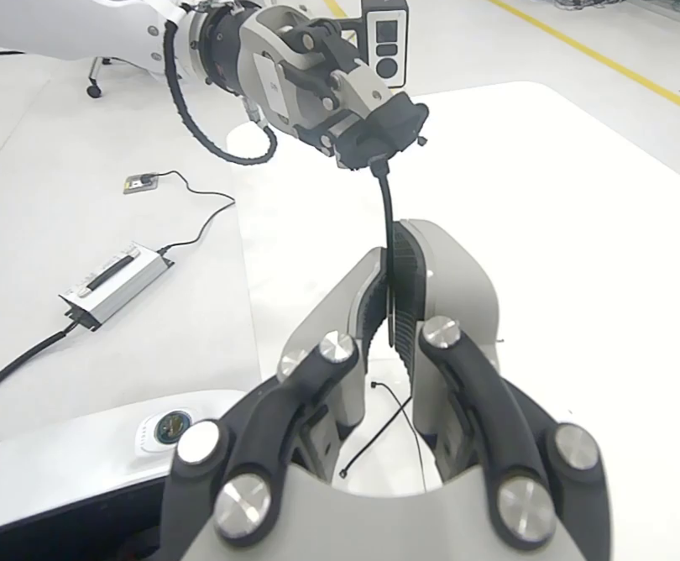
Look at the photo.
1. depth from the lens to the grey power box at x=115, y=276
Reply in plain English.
The grey power box at x=115, y=276 has a depth from the camera of 49.5 inches.
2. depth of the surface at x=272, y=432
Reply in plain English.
The surface at x=272, y=432 has a depth from the camera of 2.9 inches.
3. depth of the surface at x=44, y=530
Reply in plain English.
The surface at x=44, y=530 has a depth from the camera of 23.7 inches.
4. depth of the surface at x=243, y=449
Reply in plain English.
The surface at x=243, y=449 has a depth from the camera of 2.8 inches.
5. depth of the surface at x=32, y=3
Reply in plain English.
The surface at x=32, y=3 has a depth from the camera of 10.0 inches.
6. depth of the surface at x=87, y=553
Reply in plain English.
The surface at x=87, y=553 has a depth from the camera of 25.5 inches.
